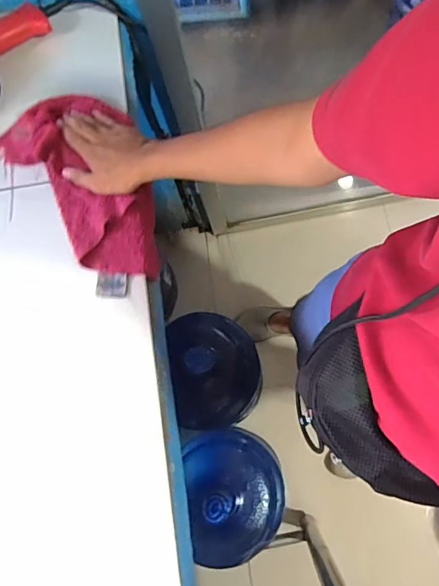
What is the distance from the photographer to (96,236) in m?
0.600

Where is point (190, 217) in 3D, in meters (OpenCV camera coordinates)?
(-0.076, -0.238, 1.409)

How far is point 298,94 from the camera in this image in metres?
1.660

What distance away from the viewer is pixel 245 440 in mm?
978

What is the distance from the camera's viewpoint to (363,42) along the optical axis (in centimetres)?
162.7

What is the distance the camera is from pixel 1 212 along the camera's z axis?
63.8 centimetres

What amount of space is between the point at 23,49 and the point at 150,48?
0.670 feet

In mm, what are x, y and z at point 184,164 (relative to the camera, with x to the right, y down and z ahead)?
(-33, -142, 497)

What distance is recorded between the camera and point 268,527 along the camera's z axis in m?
0.938

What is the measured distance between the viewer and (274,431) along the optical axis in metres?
1.308

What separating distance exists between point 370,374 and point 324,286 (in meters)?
0.249

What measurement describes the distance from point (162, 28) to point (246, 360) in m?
0.687

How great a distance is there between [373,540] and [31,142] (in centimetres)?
123.4

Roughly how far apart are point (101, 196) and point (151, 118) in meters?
0.397

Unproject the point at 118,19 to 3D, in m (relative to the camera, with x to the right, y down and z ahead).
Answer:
(-0.147, -0.423, 0.706)

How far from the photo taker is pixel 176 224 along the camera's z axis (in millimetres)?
1456

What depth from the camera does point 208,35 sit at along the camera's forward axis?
1.730 metres
